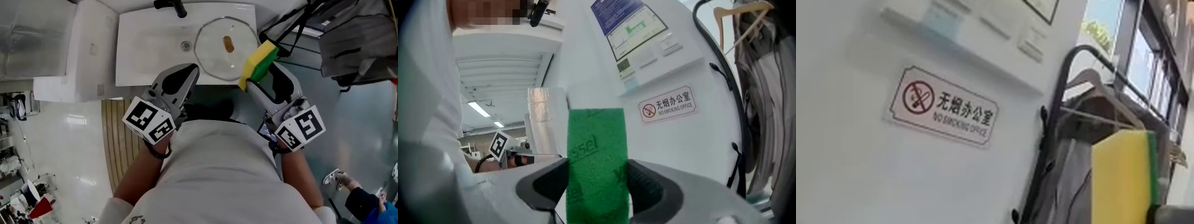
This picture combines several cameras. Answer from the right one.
(1) 8 cm: is the no-smoking sign at (942,105) wider than that? True or false?
Solution: true
(2) Give the depth of the no-smoking sign at (942,105) relative to the camera.
Solution: around 50.3 cm
(3) The no-smoking sign at (942,105) from the sponge at (1125,186), distance?
Solution: around 41.2 cm
